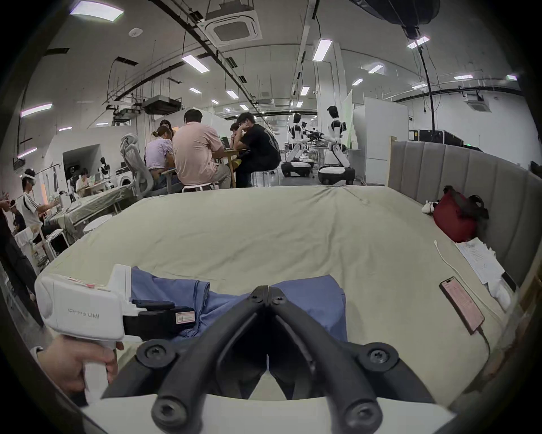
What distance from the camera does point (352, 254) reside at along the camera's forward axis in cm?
35.0

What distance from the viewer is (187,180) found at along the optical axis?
1.361m

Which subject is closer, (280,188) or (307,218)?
(307,218)

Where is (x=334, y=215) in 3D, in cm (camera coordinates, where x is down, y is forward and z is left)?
(-0.6, 52.8, -22.1)

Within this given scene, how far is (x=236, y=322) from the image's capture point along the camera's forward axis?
0.067 metres

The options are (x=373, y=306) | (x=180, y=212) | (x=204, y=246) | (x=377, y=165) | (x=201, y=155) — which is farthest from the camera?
(x=377, y=165)

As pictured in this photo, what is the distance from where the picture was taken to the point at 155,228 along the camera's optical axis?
52.5 cm

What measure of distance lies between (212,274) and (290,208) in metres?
0.379

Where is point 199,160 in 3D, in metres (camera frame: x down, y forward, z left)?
(-0.513, 1.299, 0.642)

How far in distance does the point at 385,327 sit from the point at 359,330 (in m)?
0.048

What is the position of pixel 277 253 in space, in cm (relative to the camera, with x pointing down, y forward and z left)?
(8.7, 37.7, -1.7)

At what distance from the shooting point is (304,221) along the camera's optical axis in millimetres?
510

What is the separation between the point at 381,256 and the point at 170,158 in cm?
205.4

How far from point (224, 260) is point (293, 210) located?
32.1 cm

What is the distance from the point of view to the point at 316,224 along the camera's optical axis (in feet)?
1.597

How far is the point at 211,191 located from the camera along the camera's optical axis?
87.8cm

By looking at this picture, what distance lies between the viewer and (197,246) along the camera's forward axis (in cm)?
41.4

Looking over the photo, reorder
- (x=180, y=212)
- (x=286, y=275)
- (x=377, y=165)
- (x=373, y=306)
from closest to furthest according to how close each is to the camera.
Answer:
1. (x=373, y=306)
2. (x=286, y=275)
3. (x=180, y=212)
4. (x=377, y=165)

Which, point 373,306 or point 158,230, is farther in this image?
point 158,230

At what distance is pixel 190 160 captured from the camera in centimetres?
127.5

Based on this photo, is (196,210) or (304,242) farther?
(196,210)

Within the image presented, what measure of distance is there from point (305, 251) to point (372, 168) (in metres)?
2.883
